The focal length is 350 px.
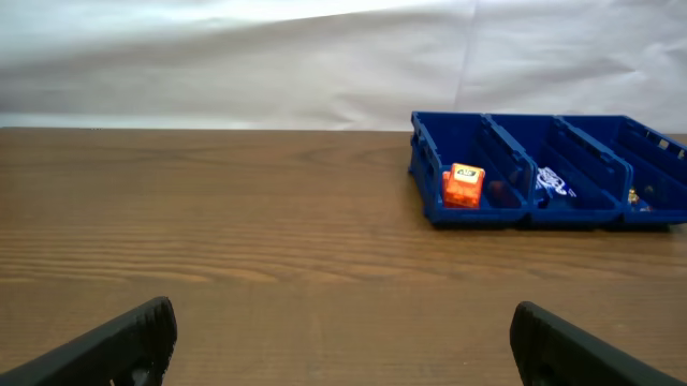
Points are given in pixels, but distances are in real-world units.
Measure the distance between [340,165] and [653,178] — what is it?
390mm

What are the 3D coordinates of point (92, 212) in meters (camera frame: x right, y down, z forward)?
(-0.281, 0.022, 0.399)

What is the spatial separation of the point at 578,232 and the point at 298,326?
328mm

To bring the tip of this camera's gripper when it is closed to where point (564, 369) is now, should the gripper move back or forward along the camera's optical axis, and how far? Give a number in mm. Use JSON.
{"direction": "back", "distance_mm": 27}

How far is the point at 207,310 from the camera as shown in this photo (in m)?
0.292

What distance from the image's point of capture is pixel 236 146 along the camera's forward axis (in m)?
0.551

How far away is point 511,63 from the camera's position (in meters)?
0.545

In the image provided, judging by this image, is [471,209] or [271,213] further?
[271,213]

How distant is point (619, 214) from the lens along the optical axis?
0.362 meters

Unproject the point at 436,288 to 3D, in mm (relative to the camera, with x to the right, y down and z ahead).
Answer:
(92, 87, 317)

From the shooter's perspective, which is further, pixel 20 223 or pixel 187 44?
pixel 187 44

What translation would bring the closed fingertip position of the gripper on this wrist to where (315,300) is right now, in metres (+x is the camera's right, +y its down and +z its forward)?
(-0.018, 0.057, 0.206)

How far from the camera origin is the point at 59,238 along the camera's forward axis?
362mm

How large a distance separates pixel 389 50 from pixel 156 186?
387mm

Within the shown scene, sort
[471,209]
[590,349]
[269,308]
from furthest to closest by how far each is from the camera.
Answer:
[471,209]
[269,308]
[590,349]

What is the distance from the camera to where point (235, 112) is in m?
0.587

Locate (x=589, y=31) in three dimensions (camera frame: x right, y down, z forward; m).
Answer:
(0.385, -0.246, 0.522)

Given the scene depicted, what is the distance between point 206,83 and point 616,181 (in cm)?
56.6

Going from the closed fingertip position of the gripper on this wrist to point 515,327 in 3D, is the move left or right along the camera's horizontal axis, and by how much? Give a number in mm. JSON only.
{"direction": "right", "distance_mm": 47}

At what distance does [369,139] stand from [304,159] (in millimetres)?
127

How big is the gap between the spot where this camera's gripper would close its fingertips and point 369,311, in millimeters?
210

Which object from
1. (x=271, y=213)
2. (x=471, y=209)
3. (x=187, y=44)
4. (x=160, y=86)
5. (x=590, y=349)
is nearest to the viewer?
(x=590, y=349)

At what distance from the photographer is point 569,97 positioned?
58.0 centimetres

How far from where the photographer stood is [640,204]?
16.62 inches

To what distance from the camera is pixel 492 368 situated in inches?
10.00

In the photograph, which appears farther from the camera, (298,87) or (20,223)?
(298,87)

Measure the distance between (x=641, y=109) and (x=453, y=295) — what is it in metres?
0.567
